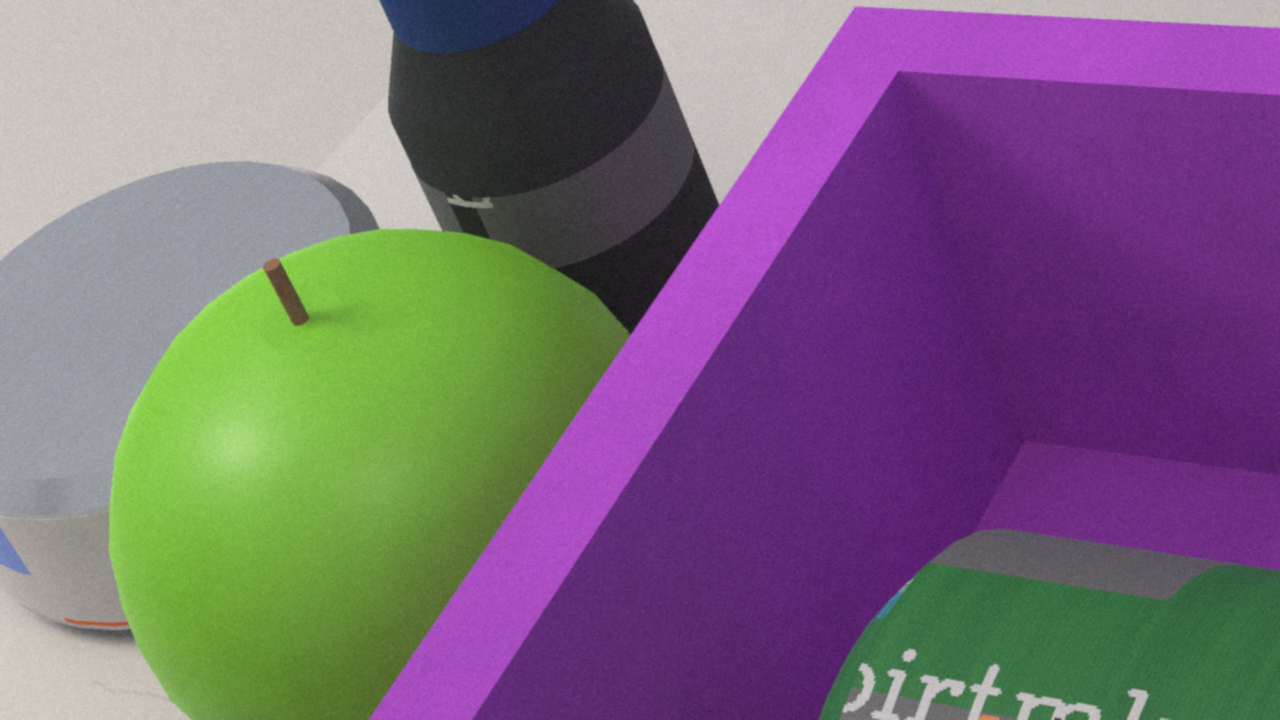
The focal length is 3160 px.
Estimate the real-world distance between the point at column 746, row 608 and the point at column 262, row 177.
Answer: 16.1cm
Say the depth of the point at column 245, row 687.
Answer: 42.6cm
Give the range difference of the point at column 344, row 159 relative to the point at column 746, row 608.
Answer: 18.6cm
